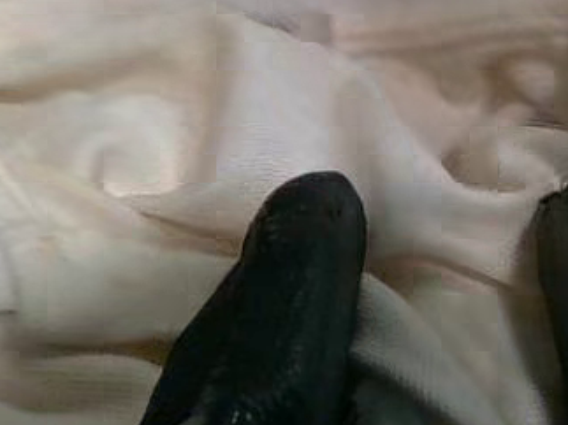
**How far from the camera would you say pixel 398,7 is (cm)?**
12.7 centimeters.

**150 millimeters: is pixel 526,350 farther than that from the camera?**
No.

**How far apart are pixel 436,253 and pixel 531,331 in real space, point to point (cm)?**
1.7 centimeters.

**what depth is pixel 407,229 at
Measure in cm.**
10.0 centimeters.

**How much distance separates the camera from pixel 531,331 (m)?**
0.090 meters.

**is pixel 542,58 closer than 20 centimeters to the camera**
Yes.

